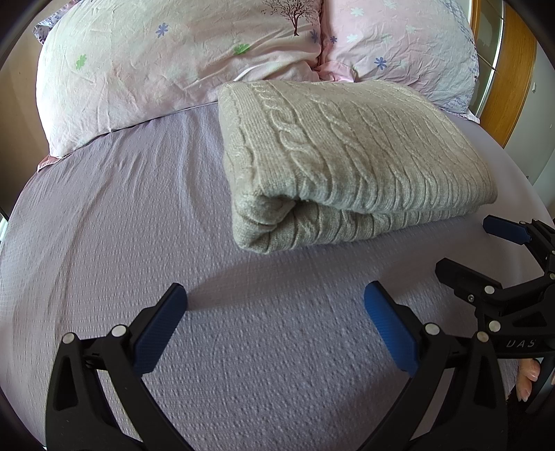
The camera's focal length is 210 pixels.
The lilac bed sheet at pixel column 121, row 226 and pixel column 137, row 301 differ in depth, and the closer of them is pixel column 137, row 301.
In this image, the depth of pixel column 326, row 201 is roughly 91 mm.
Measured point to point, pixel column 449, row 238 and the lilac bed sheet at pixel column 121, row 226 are 265 mm apart.
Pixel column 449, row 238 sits 135 mm from the camera.
